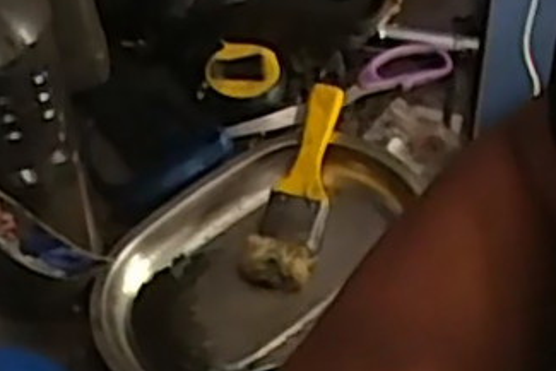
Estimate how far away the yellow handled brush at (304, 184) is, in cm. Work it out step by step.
Edges: (333, 85), (269, 290)
True span across the view ≈ 13.9 cm
Apparent span = √((333 - 269)² + (290 - 85)²) = 215 px
Focal length ≈ 1060 px
Depth = focal length · true span / apparent span = 1060 · 13.9 / 215 = 68.5 cm
